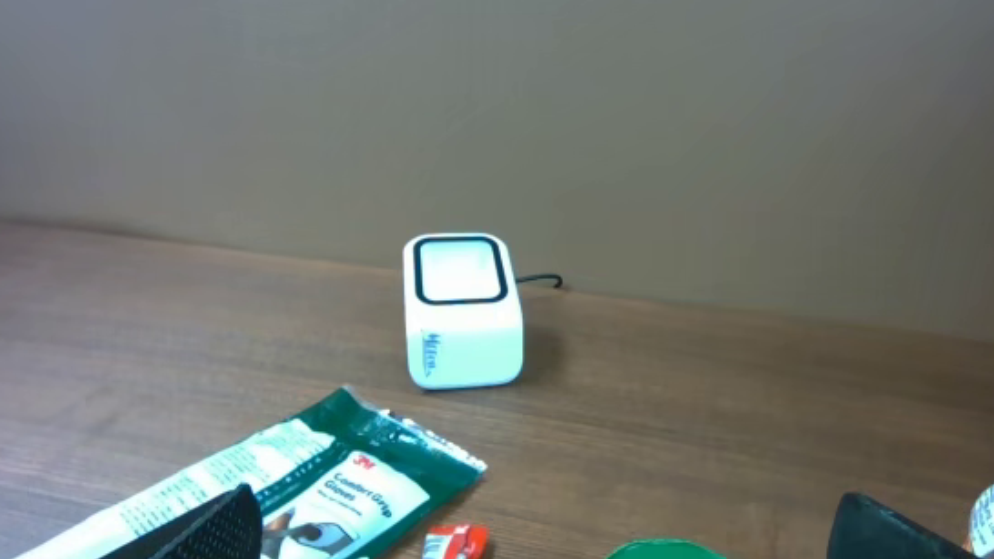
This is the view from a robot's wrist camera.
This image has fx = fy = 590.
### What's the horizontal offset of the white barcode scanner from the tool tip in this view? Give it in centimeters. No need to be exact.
6 cm to the left to line up with the white barcode scanner.

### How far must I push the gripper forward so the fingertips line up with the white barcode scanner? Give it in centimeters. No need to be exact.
Close to 33 cm.

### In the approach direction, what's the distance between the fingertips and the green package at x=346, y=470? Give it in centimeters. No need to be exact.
Around 21 cm to go.

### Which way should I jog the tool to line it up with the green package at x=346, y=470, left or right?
I'm going with left.

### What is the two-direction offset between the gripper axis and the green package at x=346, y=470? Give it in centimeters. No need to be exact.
To line the gripper up with the green package at x=346, y=470 in its own frame, it should move 12 cm to the left and 17 cm down.

